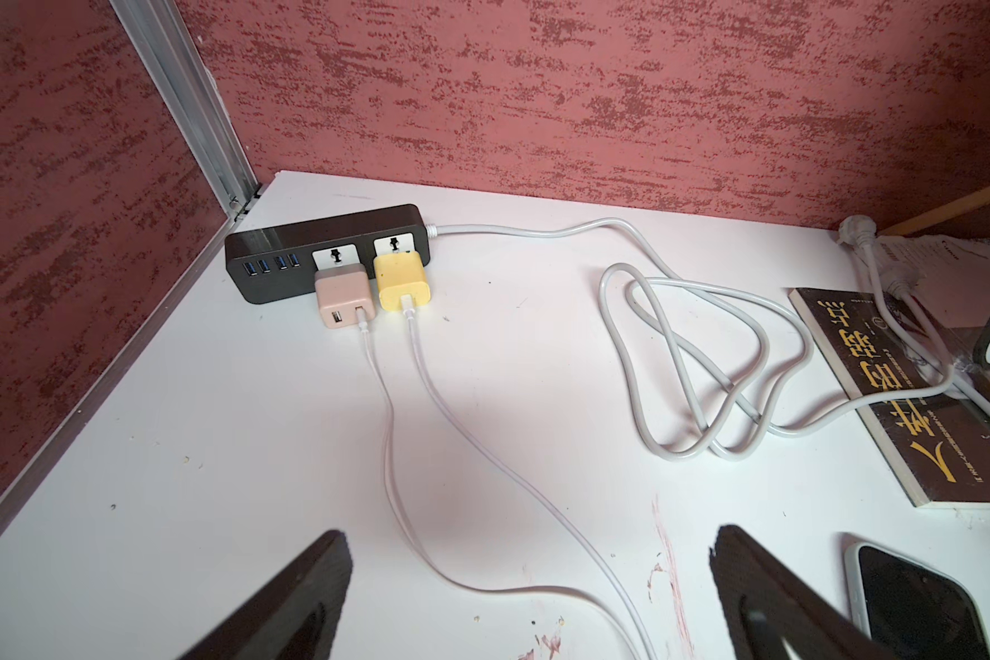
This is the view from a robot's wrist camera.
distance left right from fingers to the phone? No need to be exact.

237 mm to the right, roughly.

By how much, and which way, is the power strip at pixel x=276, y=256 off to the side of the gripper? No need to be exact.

That's 205 mm to the left.

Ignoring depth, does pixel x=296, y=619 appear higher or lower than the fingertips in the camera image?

In the camera image, pixel x=296, y=619 appears lower than the fingertips.

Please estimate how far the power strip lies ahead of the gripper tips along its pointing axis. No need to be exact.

233 mm forward.

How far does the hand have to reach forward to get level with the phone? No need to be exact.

73 mm.

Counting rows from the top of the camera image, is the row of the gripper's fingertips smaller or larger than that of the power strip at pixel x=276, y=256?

The row number is larger for the gripper's fingertips.

